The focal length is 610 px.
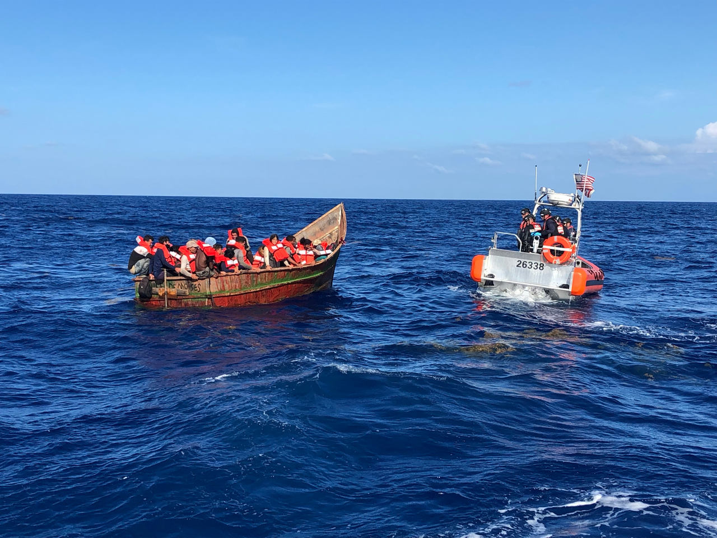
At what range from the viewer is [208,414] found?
9836 mm

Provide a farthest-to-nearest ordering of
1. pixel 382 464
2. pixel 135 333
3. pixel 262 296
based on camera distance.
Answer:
1. pixel 262 296
2. pixel 135 333
3. pixel 382 464

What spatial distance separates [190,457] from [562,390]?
22.1 feet

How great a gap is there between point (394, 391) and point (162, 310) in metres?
9.24

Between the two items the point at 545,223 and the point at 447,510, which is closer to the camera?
the point at 447,510

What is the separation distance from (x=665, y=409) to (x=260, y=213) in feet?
232

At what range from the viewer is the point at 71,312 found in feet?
58.6

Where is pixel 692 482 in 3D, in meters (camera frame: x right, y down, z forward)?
(4.26, 2.73, 7.81)

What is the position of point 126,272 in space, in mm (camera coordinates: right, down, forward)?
(-9662, 152, 25484)

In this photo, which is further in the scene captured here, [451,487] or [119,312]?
[119,312]

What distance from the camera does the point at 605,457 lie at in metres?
8.48

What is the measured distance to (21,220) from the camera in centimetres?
5400

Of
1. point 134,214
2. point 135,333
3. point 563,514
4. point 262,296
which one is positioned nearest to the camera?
point 563,514

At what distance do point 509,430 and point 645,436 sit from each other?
2.04 metres

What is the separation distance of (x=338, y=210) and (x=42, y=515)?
18.5 m

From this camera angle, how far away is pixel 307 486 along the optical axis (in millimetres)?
7719

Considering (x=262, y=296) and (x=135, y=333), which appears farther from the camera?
(x=262, y=296)

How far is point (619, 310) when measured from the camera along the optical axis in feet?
61.2

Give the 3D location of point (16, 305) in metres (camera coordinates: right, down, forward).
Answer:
(-10.36, 1.11, 18.55)

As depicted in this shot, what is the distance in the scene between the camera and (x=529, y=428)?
9.48 metres

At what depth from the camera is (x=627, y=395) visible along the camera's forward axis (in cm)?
1120

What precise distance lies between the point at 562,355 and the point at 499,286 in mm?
6081

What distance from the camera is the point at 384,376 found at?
38.7 ft
